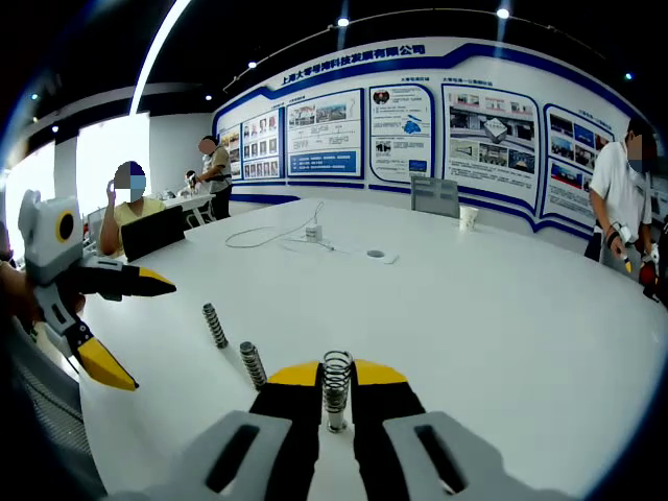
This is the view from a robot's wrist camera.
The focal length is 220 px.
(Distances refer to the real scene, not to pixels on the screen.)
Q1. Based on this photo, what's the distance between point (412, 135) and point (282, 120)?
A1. Somewhere around 1.868 metres.

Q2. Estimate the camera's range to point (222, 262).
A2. I'd say 0.437 metres.

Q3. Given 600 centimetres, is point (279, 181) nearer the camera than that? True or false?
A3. true

